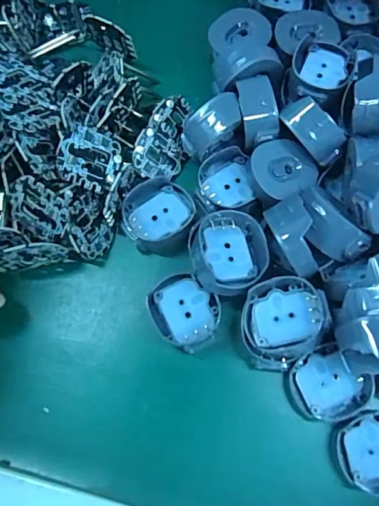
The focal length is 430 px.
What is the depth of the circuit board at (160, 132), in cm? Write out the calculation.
Edge pixels: (176, 95), (170, 179)
True size ≈ 3.4 cm
Size in the image = sqrt((176 - 170)^2 + (179 - 95)^2) = 84 px
Distance = focal length * true size / size in the image = 430 * 3.4 / 84 = 17.4 cm
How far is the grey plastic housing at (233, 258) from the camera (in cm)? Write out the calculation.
Edge pixels: (228, 209), (228, 296)
True size ≈ 3.2 cm
Size in the image = 296 - 209 = 87 px
Distance = focal length * true size / size in the image = 430 * 3.2 / 87 = 15.8 cm
